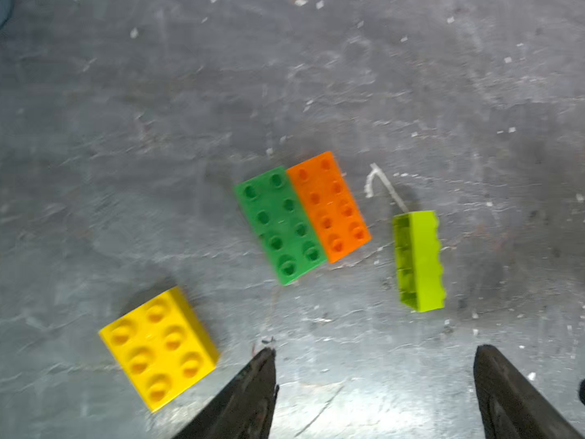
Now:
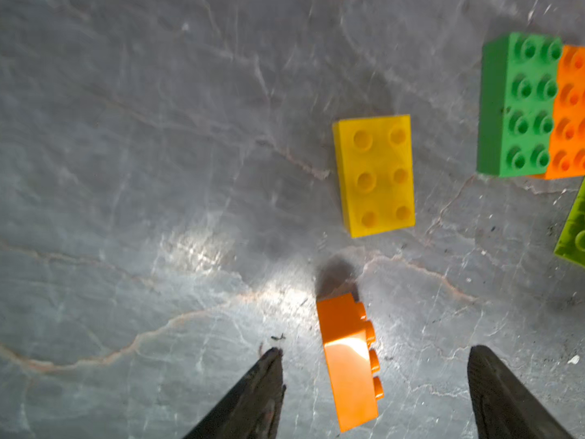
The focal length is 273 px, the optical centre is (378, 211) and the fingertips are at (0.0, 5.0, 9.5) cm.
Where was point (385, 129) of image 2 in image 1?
[142, 315]
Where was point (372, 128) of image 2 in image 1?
[131, 320]
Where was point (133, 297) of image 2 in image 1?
out of view
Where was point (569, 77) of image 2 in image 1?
[303, 186]
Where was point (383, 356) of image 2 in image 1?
out of view
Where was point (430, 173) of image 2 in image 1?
[234, 307]
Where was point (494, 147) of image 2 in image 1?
[271, 264]
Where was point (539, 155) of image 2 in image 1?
[307, 253]
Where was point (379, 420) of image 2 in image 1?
out of view
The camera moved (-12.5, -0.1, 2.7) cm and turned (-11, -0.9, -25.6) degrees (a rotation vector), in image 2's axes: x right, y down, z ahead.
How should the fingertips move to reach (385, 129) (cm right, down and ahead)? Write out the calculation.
In image 1: (142, 315)
Lens distortion: small
Corrected for the turn = (142, 315) rotated by (11, 0.9, 25.6) degrees = (143, 154)
Parallax in x = 143 - 385 = -242 px
Pixels from centre = 143 - 378 = -235 px
Depth = (focal length × move right - pixels from centre × move ahead) / parallax = (273 × (-12.5) - (-235) × 2.7) / (-242) = (-3412.5 - (-634.5)) / (-242) = -2778 / (-242) = 11.5 cm
Right of the camera ≈ 0.3 cm
Down from the camera ≈ -3.2 cm
Offset = (right, down, depth) - fingertips = (0.3, -3.2, 11.5) - (0.0, 5.0, 9.5) = (0.3, -8.2, 2.0) cm
Between the fingers? no
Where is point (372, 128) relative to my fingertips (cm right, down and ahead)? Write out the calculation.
In image 1: (131, 320)
Lens distortion: small
Corrected for the turn = (131, 320) rotated by (11, 0.9, 25.6) degrees = (132, 153)
Parallax in x = 132 - 372 = -240 px
Pixels from centre = 132 - 378 = -246 px
Depth = (focal length × move right - pixels from centre × move ahead) / parallax = (273 × (-12.5) - (-246) × 2.7) / (-240) = (-3412.5 - (-664.2)) / (-240) = -2748.3 / (-240) = 11.5 cm
Right of the camera ≈ -0.2 cm
Down from the camera ≈ -3.2 cm
Offset = (right, down, depth) - fingertips = (-0.2, -3.2, 11.5) - (0.0, 5.0, 9.5) = (-0.2, -8.2, 2.0) cm
Between the fingers? no
